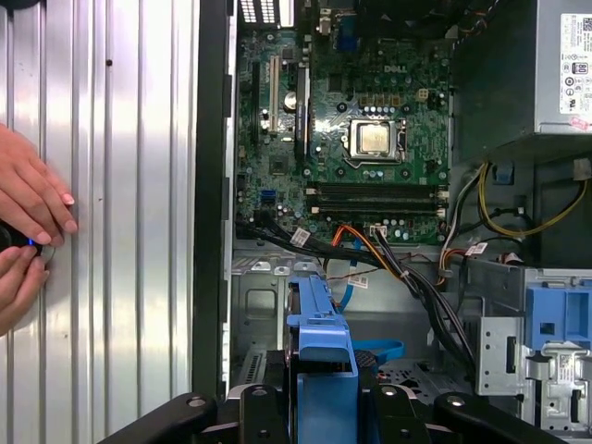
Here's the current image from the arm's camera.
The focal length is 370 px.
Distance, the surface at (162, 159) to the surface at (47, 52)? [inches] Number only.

7.6

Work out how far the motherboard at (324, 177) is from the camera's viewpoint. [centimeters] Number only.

42.5

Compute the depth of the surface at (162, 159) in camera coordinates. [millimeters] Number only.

446

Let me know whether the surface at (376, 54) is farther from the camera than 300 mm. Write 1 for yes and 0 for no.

1

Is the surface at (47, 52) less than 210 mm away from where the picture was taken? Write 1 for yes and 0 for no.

0

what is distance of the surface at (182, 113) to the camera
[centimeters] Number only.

44.6

